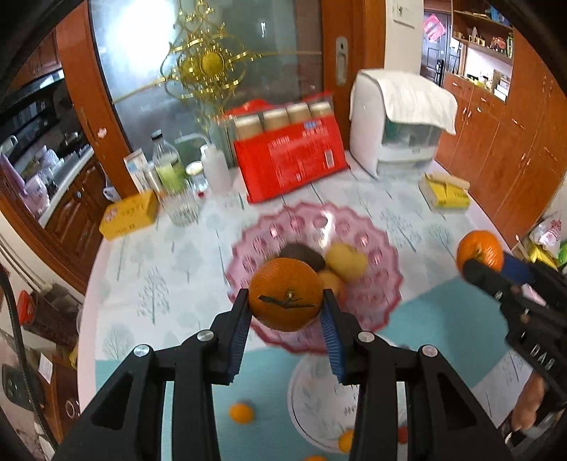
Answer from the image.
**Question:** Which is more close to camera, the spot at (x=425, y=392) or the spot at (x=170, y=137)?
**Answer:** That would be the spot at (x=425, y=392).

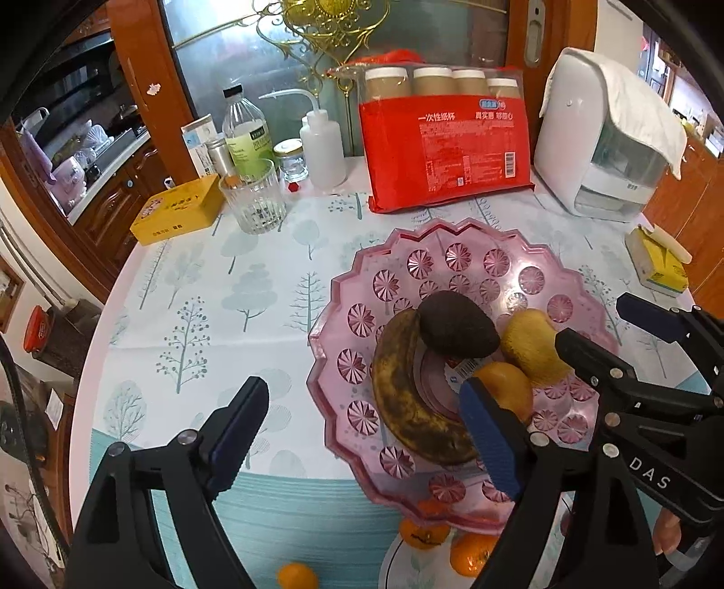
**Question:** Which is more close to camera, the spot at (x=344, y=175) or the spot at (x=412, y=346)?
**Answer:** That would be the spot at (x=412, y=346).

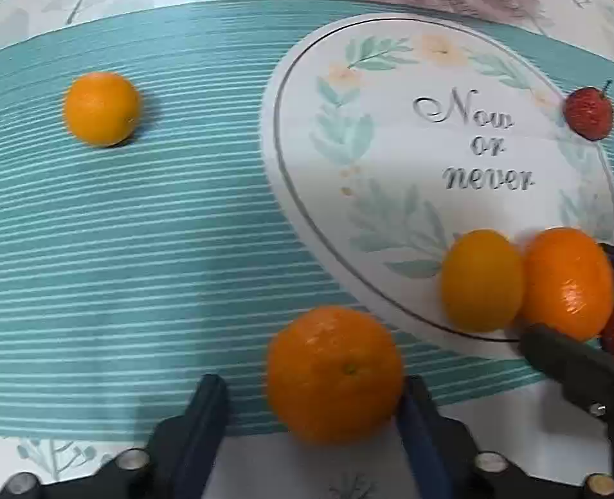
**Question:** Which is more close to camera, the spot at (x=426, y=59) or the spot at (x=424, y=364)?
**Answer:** That would be the spot at (x=424, y=364).

